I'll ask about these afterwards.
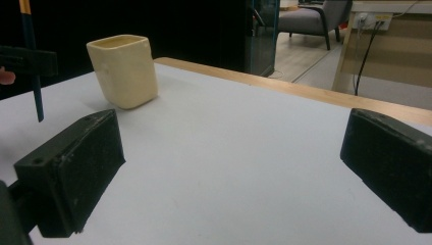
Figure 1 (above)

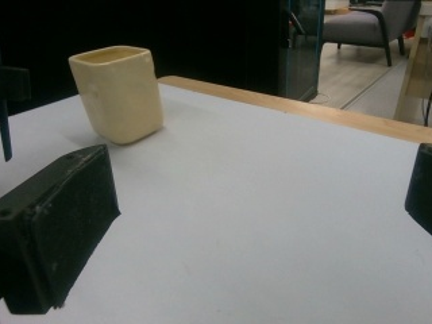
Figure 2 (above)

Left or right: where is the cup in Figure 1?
left
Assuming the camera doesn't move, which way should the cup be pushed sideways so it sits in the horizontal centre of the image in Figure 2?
right
